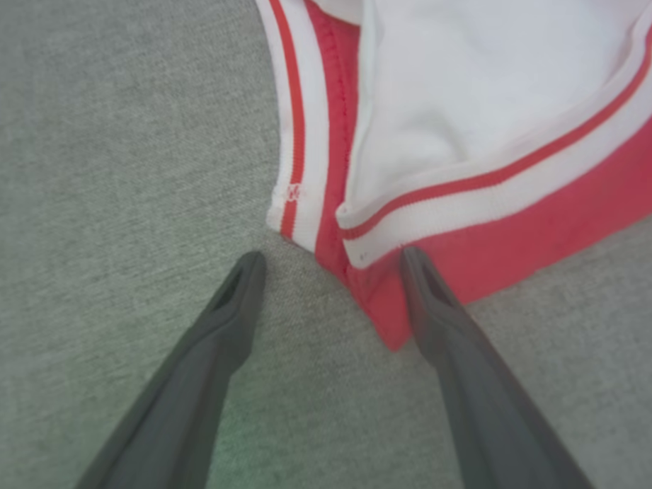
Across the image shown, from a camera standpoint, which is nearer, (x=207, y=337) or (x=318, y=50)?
(x=207, y=337)

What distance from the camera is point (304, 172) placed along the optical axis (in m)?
0.106

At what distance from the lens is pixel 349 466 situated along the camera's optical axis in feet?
0.313

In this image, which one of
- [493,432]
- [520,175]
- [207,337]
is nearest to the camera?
[493,432]

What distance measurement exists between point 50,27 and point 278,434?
16.5cm

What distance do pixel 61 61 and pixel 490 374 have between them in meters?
0.167

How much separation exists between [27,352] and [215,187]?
0.073 m

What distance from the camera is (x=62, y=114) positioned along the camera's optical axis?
12.0cm

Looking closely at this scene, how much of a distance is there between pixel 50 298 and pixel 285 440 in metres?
0.081

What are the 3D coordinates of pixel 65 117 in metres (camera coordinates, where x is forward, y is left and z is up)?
(0.120, 0.088, 0.043)

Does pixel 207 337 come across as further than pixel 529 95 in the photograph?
No

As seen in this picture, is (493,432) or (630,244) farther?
(630,244)

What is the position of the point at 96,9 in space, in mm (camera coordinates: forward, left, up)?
(129, 86, 88)

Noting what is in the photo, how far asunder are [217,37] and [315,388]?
12.0 cm

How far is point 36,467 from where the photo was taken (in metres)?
0.100

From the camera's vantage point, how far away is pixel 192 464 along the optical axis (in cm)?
6.4

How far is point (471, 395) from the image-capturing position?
61mm

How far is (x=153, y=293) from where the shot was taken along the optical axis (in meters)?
0.105

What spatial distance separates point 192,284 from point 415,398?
72 millimetres

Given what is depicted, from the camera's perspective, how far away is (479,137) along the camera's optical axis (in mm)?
99

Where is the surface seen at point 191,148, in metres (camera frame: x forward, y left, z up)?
(0.113, 0.043, 0.031)

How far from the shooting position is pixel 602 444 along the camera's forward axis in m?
0.092

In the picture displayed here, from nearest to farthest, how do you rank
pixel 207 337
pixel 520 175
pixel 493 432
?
pixel 493 432
pixel 207 337
pixel 520 175
